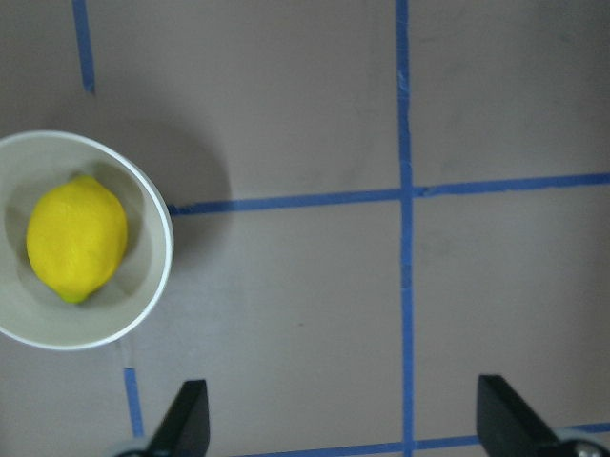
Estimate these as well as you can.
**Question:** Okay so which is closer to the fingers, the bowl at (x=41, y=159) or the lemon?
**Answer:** closer: the lemon

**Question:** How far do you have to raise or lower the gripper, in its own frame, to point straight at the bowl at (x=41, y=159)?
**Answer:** up: 3.5 inches

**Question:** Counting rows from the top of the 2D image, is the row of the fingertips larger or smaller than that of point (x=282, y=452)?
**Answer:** smaller

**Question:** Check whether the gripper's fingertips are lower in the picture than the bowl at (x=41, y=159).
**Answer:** yes

